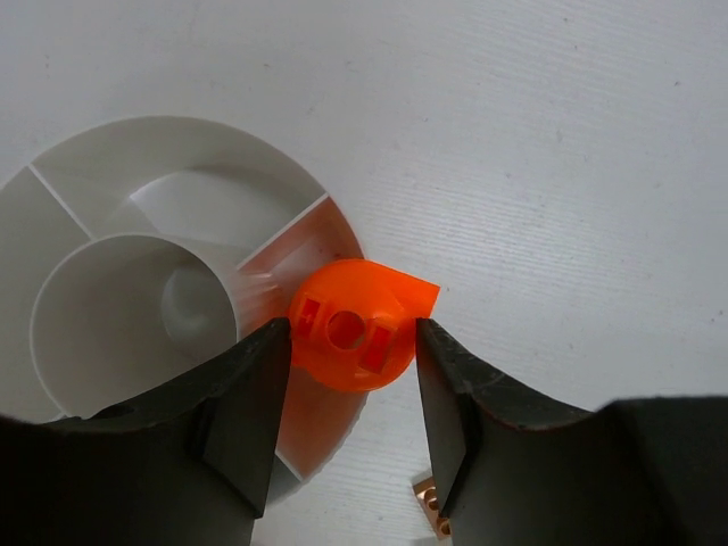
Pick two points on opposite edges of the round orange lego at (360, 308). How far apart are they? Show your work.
Real span ~ 4.4 cm
Endpoints: (331, 387), (378, 263)
Apparent span = sqrt((378 - 331)**2 + (387 - 263)**2) = 133 px
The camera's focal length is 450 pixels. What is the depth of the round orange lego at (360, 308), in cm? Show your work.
Distance = focal length * real span / apparent span = 450 * 4.4 / 133 = 14.9 cm
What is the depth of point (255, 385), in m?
0.108
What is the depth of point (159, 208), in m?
0.224
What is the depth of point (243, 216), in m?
0.235
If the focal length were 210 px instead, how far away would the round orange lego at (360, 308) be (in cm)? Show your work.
Distance = focal length * real span / apparent span = 210 * 4.4 / 133 = 6.9 cm
